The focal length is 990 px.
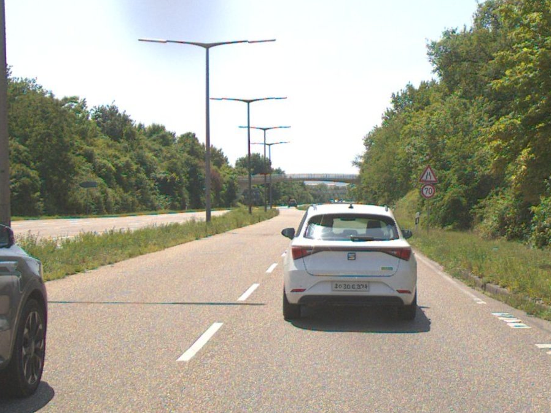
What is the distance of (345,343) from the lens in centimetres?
1073

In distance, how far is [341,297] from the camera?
11493 millimetres

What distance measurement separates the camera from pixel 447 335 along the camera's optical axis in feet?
37.5

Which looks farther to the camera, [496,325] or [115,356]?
[496,325]

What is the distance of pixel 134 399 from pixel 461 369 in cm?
309

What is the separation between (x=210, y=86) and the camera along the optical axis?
49.7 m

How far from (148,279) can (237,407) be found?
12207 mm

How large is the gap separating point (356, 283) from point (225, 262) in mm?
13493

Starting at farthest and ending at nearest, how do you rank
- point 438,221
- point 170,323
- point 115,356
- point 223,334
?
1. point 438,221
2. point 170,323
3. point 223,334
4. point 115,356

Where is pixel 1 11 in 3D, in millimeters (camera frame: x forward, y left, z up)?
(19147, 5152, 3506)

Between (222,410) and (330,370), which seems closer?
(222,410)

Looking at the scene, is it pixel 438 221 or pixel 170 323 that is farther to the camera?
pixel 438 221

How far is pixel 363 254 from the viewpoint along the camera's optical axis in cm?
1156

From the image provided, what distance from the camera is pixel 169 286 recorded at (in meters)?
18.0

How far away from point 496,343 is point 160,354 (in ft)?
12.1

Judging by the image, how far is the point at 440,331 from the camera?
11722 millimetres

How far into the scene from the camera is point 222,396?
25.8 ft

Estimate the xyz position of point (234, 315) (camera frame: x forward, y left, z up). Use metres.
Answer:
(13.41, 0.54, -1.40)

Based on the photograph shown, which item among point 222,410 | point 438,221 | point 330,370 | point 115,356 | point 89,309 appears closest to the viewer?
point 222,410

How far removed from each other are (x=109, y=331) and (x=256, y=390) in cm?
406

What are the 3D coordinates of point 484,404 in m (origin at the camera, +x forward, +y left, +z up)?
(7.49, -1.60, -1.44)

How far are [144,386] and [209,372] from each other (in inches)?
32.5

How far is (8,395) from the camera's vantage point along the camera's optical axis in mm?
7281
